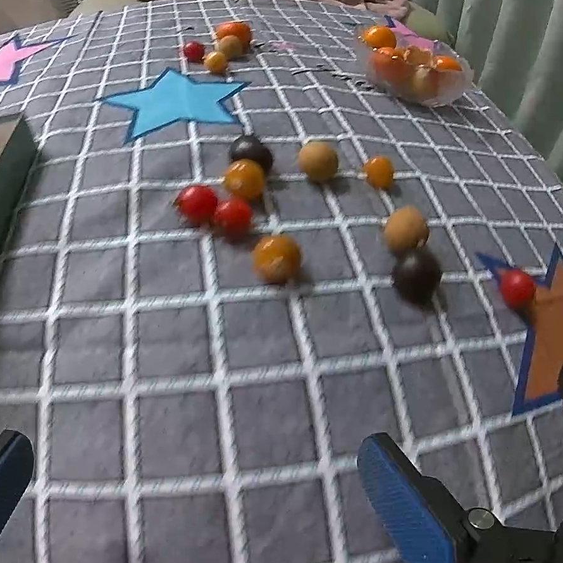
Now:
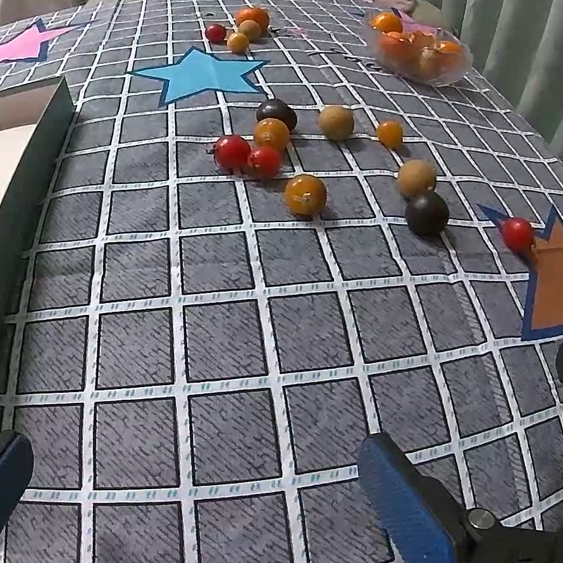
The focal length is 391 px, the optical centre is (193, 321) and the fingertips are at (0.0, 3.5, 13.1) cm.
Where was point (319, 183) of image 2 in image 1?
[292, 243]
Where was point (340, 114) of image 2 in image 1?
[322, 151]
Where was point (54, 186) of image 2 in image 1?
[9, 244]
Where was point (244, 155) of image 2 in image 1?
[211, 208]
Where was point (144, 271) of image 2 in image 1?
[96, 351]
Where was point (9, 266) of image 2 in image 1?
out of view
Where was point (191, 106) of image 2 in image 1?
[159, 142]
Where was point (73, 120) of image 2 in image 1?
[33, 161]
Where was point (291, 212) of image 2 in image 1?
[260, 278]
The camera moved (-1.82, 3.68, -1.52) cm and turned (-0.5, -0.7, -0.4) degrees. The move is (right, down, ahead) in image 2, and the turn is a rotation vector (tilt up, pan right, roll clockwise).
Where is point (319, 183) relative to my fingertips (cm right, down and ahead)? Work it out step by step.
Same point in image 1: (292, 243)
Lens distortion: too large to triangulate
Estimated depth: about 19.3 cm
Right of the camera: about 6.7 cm
Down from the camera: about -7.5 cm
Offset = (right, down, depth) - fingertips = (6.7, -7.5, 19.3) - (0.0, 3.5, 13.1) = (6.7, -11.0, 6.2) cm
Between the fingers? no
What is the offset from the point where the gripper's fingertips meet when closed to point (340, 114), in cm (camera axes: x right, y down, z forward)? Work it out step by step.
Same point in image 1: (322, 151)
Lens distortion: too large to triangulate
Estimated depth: about 22.4 cm
Right of the camera: about 9.9 cm
Down from the camera: about -14.0 cm
Offset = (right, down, depth) - fingertips = (9.9, -14.0, 22.4) - (0.0, 3.5, 13.1) = (9.9, -17.5, 9.3) cm
Between the fingers? no
